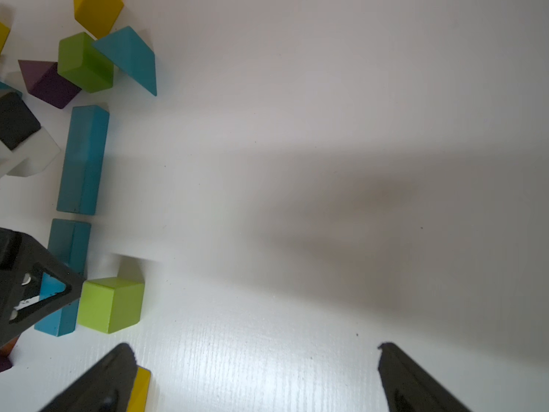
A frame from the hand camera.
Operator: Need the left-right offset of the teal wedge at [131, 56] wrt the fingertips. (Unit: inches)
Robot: left by 4 inches
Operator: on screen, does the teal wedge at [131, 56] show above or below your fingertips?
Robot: above
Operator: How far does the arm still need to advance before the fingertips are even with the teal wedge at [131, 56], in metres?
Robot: 0.16 metres
